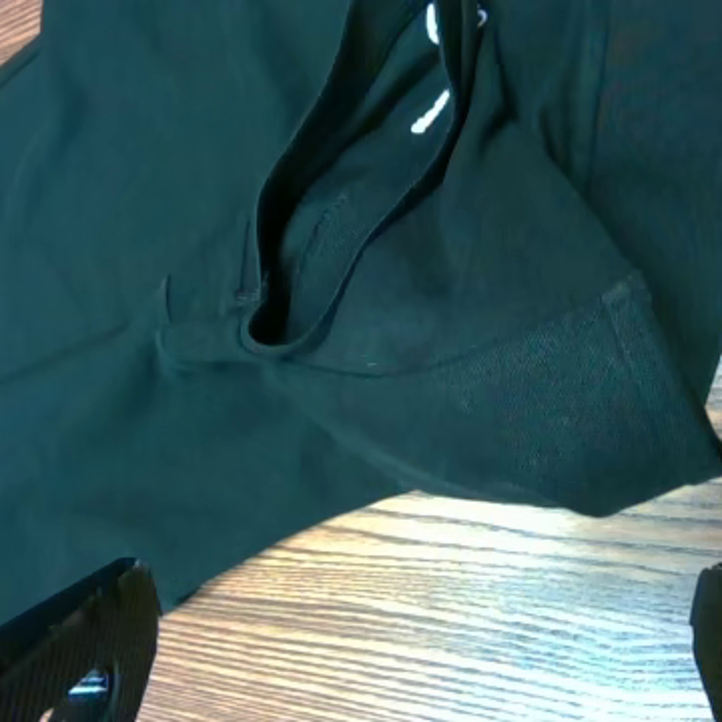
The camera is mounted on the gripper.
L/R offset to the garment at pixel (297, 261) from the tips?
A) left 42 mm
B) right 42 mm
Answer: A
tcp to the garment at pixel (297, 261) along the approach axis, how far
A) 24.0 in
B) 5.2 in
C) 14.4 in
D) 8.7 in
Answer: B
